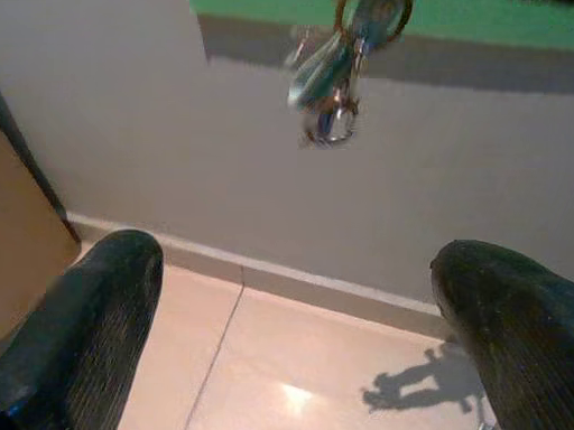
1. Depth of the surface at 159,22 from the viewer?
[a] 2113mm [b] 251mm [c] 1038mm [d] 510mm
d
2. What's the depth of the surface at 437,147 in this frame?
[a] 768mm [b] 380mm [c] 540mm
c
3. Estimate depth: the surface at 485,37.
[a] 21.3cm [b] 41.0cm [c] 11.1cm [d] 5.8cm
b
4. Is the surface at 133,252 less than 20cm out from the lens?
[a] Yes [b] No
a
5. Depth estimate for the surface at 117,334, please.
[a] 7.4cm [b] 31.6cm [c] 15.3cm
a
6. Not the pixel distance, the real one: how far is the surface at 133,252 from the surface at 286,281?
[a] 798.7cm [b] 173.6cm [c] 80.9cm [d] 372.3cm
c
